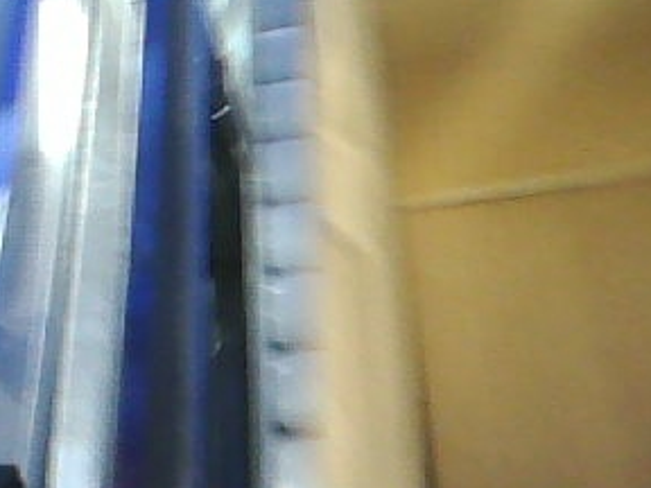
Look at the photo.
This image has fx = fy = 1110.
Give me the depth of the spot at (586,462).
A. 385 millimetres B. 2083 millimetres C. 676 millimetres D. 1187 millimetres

A

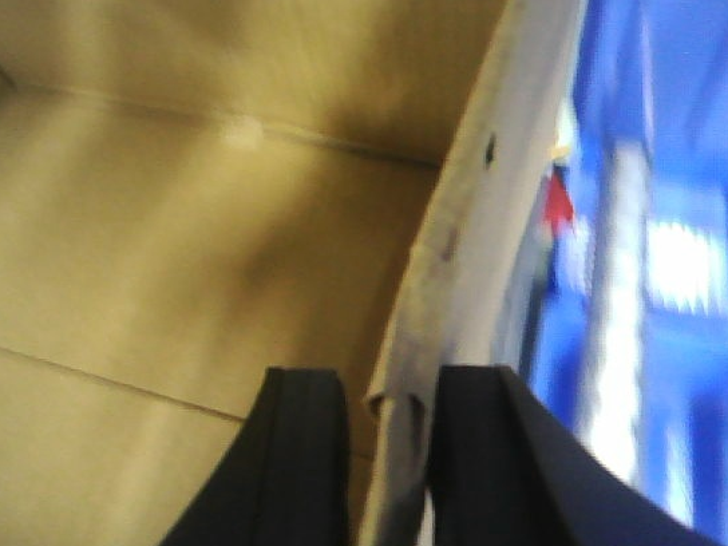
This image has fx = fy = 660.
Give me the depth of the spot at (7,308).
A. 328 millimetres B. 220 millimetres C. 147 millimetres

A

